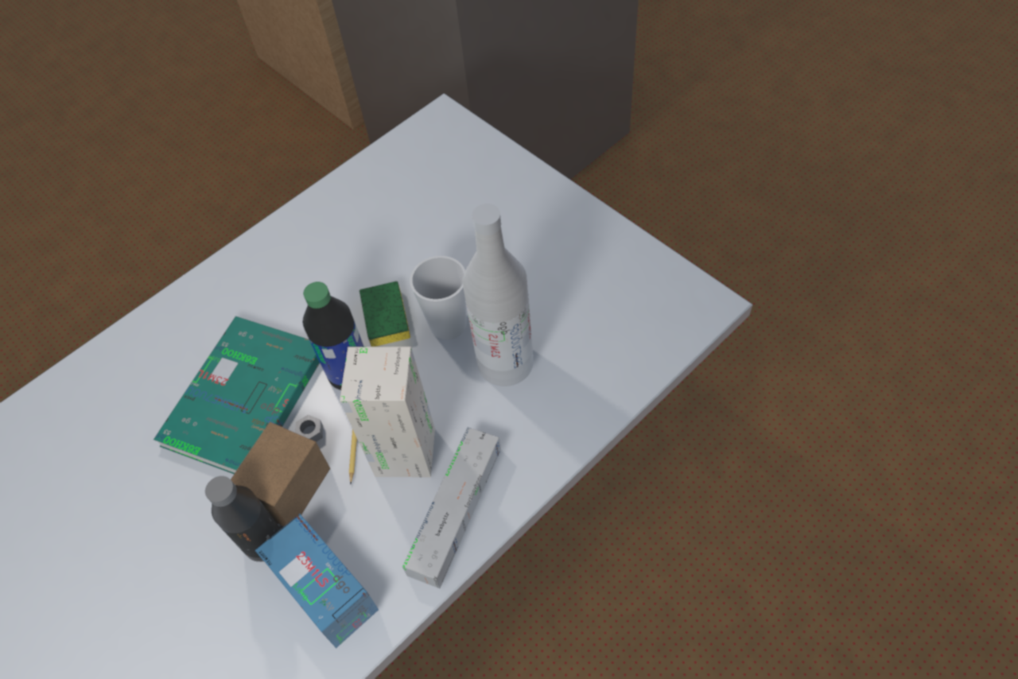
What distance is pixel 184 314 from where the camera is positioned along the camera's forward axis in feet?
4.174

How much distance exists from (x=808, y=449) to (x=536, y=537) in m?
0.643

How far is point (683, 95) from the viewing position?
262.6cm

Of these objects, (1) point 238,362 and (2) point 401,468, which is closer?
(2) point 401,468

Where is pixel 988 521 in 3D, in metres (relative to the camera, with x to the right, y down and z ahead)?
(1.013, 0.385, 1.866)

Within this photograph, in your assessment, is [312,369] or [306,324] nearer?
[306,324]

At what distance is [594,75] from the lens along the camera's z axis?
7.363ft

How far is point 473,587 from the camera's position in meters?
1.861

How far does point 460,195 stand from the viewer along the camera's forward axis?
1.363 m

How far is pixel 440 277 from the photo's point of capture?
1190 mm

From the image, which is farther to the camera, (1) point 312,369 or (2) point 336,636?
(1) point 312,369

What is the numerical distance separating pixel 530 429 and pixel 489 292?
0.715ft

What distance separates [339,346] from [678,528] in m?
1.067

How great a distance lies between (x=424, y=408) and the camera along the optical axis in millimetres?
1062

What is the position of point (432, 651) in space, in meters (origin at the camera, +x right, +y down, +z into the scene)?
(-0.156, 0.634, 1.795)

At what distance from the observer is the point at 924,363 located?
6.831ft

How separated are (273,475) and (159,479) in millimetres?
196
